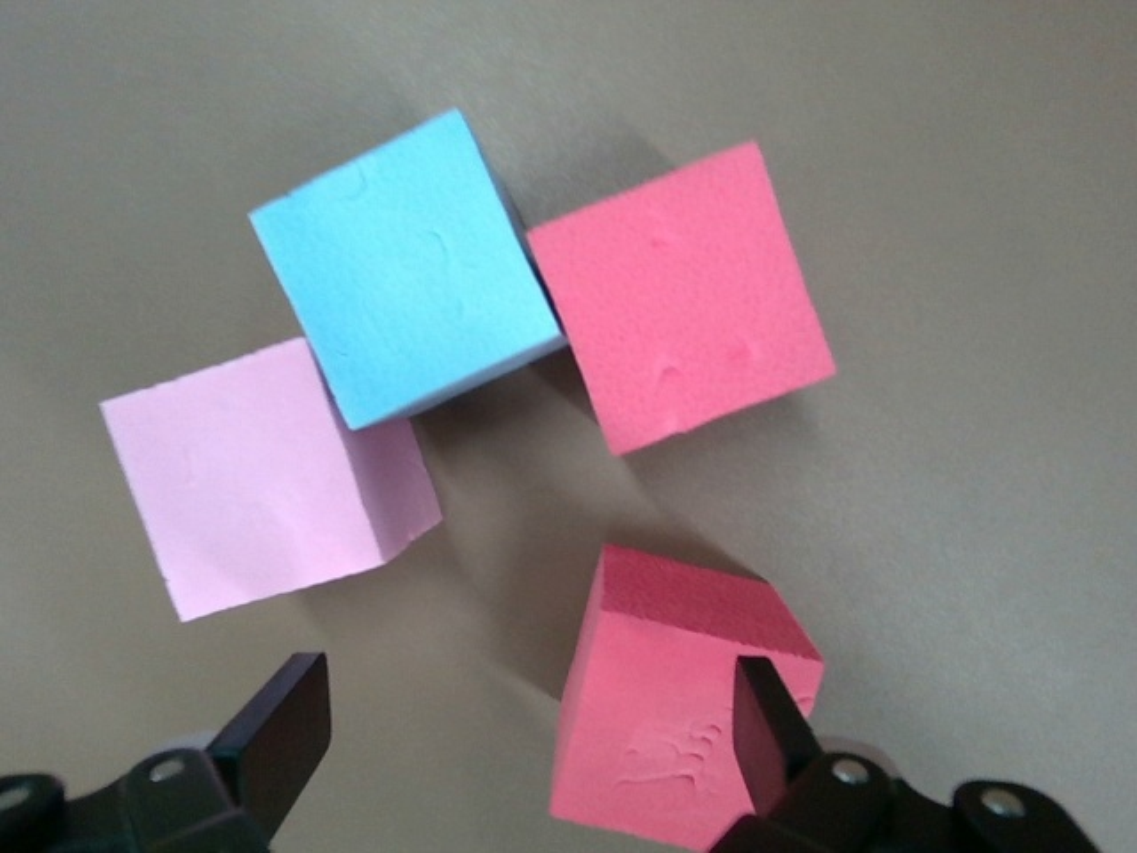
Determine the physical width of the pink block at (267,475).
81 mm.
